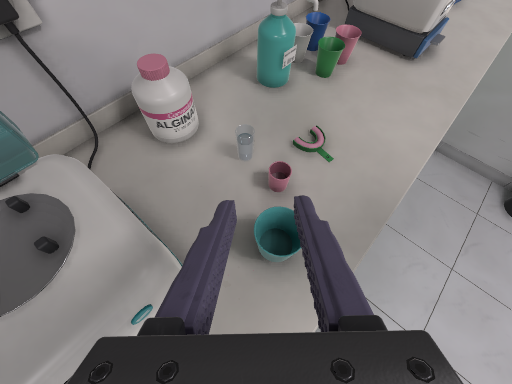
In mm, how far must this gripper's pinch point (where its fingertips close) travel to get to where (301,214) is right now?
37

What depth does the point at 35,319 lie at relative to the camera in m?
0.224

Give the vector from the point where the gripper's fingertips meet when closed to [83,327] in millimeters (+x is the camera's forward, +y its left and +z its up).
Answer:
(56, 169, -116)

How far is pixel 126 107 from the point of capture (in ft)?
1.833

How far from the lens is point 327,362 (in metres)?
0.050

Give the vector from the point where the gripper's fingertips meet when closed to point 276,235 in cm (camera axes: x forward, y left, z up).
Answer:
(26.6, -3.1, -6.8)

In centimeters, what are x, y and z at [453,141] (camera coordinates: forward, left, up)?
(158.0, -132.0, 33.7)

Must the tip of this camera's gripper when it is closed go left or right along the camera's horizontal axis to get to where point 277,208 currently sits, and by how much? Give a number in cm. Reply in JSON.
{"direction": "right", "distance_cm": 2.9}

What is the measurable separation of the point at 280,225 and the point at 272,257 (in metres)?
0.079

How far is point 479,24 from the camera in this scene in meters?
0.836

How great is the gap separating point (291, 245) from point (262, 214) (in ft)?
0.301

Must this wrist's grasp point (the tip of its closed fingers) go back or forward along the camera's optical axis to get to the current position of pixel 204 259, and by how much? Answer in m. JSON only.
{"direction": "back", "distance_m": 0.064}

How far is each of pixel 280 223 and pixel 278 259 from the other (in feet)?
0.235

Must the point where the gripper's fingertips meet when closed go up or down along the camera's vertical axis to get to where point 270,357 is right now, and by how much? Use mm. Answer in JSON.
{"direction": "down", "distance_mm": 24}

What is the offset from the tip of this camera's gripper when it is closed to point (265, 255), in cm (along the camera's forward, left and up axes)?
(21.4, -0.9, -9.1)

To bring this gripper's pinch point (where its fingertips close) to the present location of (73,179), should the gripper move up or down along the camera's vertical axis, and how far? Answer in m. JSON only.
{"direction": "up", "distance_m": 0.028}

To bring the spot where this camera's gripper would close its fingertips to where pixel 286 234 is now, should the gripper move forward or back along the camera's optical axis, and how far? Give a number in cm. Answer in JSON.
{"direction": "forward", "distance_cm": 26.7}

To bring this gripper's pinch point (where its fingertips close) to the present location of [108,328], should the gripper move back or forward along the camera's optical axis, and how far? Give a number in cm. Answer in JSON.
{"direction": "forward", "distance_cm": 6.6}

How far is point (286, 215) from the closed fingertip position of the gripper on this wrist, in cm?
23.6

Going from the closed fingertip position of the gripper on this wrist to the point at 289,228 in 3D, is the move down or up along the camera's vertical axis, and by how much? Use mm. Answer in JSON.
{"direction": "down", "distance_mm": 53}
